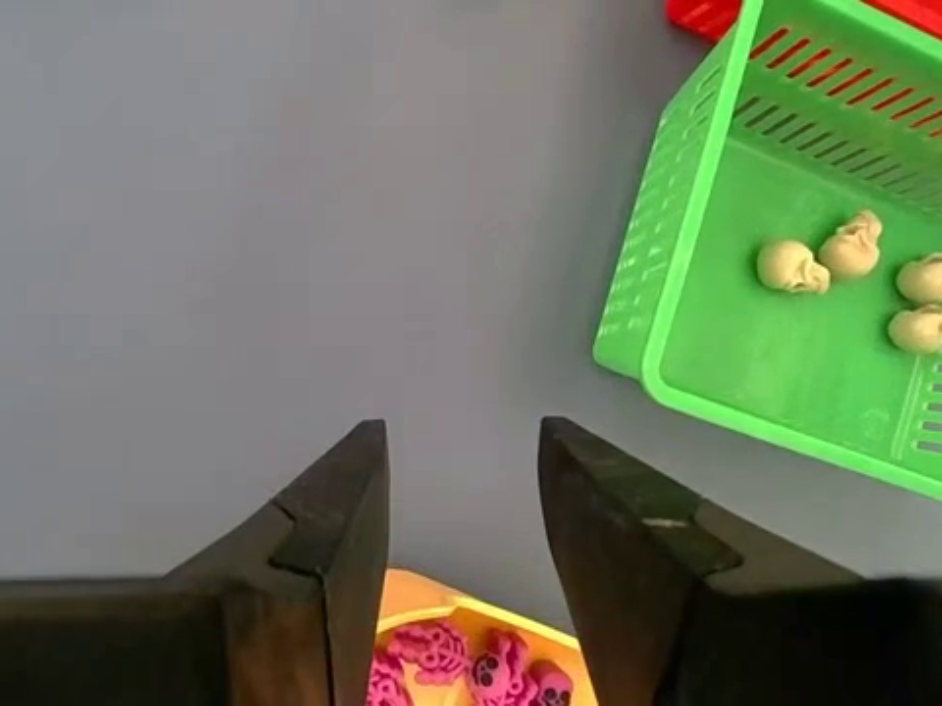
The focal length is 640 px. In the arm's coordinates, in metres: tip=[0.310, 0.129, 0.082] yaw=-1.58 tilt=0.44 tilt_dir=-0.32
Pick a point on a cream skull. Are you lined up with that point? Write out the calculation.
Cream skull: pixel (789, 273)
Where the gripper would land: (392, 432)
Offset right in the image ≈ 0.127 m
Offset up in the image ≈ 0.050 m
Image right, in the arm's axes = (cos(yaw), sin(yaw)) = (cos(-1.58), sin(-1.58)) = (-0.009, -1.000)
Image up, in the arm's axes = (-sin(yaw), cos(yaw)) = (1.000, -0.009)
Move = offset right * image right + offset up * image up = 0.127 * (-0.009, -1.000) + 0.050 * (1.000, -0.009) = (0.049, -0.127) m
New position = tip + move = (0.310, 0.129) + (0.049, -0.127) = (0.359, 0.002) m
Length of the move = sqrt(0.049^2 + (-0.127)^2) = 0.136 m
Lined up (within 0.02 m)? 0.136 >= 0.02, so no
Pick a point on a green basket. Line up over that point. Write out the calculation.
Green basket: pixel (838, 116)
Where the gripper would land: (392, 432)
Offset right in the image ≈ 0.132 m
Offset up in the image ≈ 0.096 m
Image right, in the arm's axes = (cos(yaw), sin(yaw)) = (cos(-1.58), sin(-1.58)) = (-0.009, -1.000)
Image up, in the arm's axes = (-sin(yaw), cos(yaw)) = (1.000, -0.009)
Move = offset right * image right + offset up * image up = 0.132 * (-0.009, -1.000) + 0.096 * (1.000, -0.009) = (0.095, -0.133) m
New position = tip + move = (0.310, 0.129) + (0.095, -0.133) = (0.405, -0.004) m
Length of the move = sqrt(0.095^2 + (-0.133)^2) = 0.163 m
Lined up already (within 0.02 m)? 0.163 >= 0.02, so no
